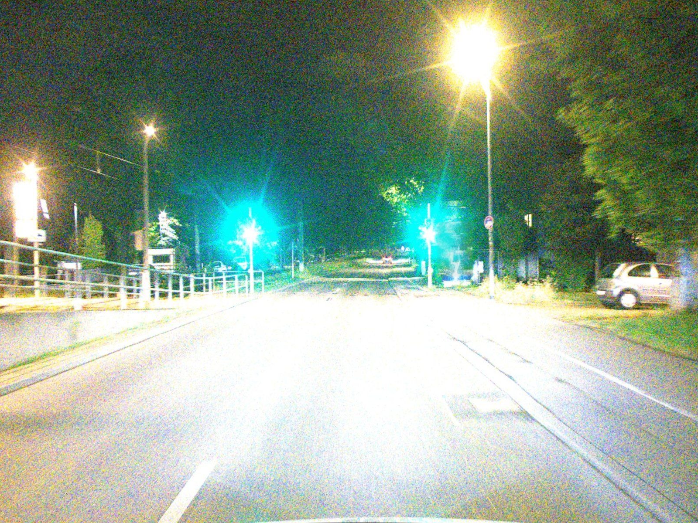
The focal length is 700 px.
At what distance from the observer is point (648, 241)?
13.4 meters

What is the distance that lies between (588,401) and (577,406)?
1.20ft

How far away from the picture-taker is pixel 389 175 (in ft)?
173

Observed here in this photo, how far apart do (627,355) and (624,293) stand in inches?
418

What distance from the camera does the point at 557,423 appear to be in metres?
6.59

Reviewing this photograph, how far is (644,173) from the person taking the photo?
1114 centimetres

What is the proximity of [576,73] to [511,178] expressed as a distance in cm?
4796

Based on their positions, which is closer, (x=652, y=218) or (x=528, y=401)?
(x=528, y=401)

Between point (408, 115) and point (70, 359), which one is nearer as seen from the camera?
point (70, 359)

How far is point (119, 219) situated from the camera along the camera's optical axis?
4388 cm

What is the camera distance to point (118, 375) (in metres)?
9.56

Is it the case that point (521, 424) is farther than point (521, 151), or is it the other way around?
point (521, 151)

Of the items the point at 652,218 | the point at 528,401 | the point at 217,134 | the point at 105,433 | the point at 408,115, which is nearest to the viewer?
the point at 105,433

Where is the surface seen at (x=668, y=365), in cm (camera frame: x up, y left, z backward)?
(-132, -426, -933)

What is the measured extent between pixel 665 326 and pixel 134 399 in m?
8.90

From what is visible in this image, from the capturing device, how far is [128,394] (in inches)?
320

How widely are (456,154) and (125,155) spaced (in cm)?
2278

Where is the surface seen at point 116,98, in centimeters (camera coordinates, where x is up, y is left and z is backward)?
(926, 1384, -4218)

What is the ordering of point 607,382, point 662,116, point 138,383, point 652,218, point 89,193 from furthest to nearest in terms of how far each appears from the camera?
point 89,193
point 652,218
point 662,116
point 138,383
point 607,382

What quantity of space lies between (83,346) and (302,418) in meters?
5.97

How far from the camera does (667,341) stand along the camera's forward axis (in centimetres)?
1094

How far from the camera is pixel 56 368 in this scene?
952cm

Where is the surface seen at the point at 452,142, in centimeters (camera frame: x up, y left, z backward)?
(815, -743, -5054)
